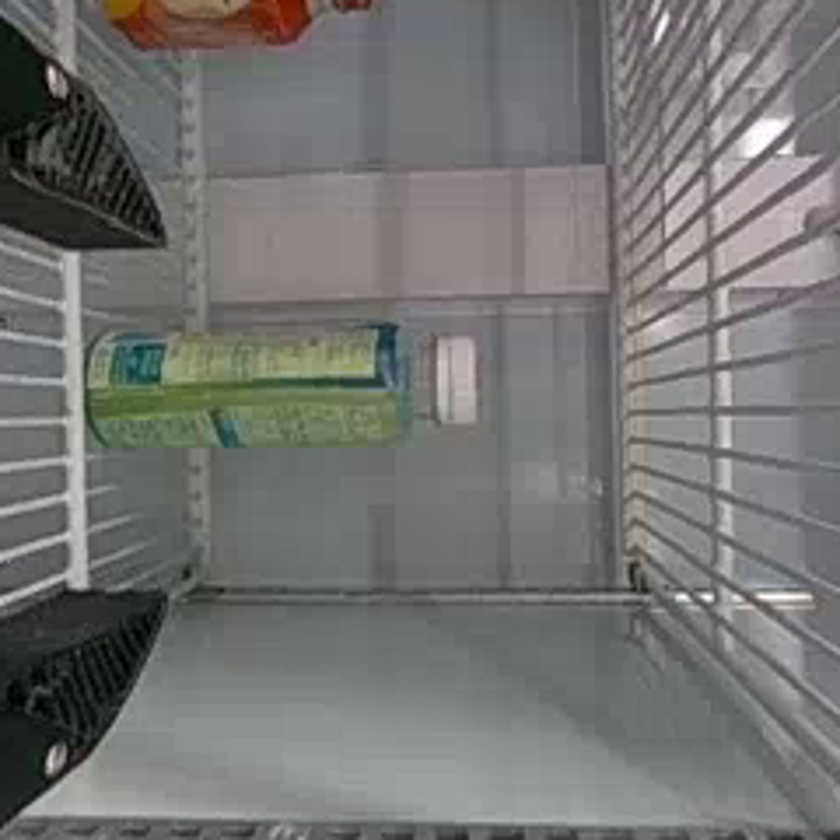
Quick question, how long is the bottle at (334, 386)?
~0.172 metres
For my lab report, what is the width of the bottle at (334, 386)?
~0.051 metres
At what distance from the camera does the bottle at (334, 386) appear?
~0.332 metres
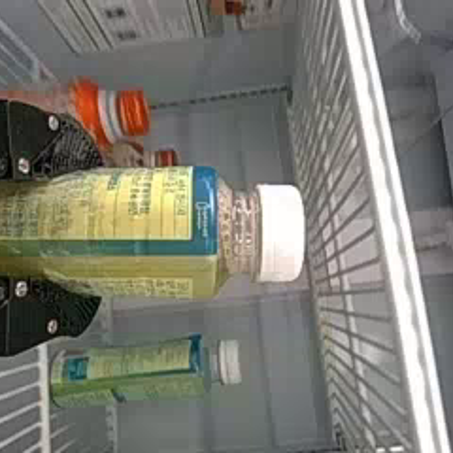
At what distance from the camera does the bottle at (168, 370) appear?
~0.365 metres
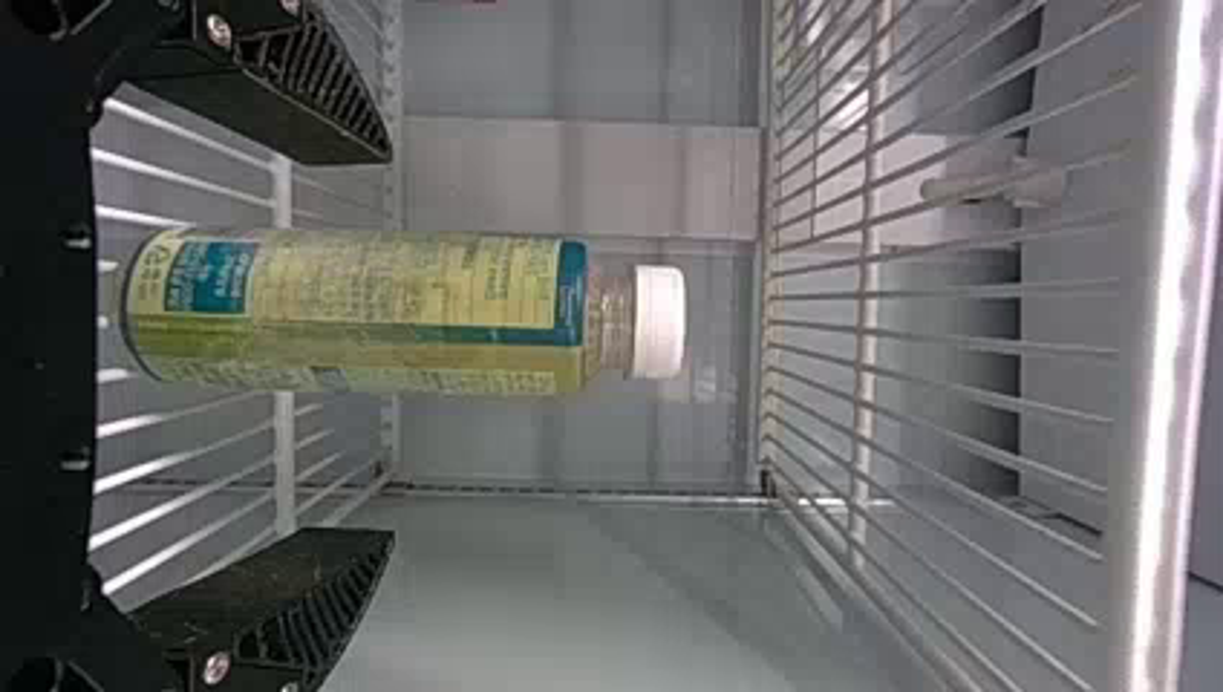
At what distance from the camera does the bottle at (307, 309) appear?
~0.196 metres
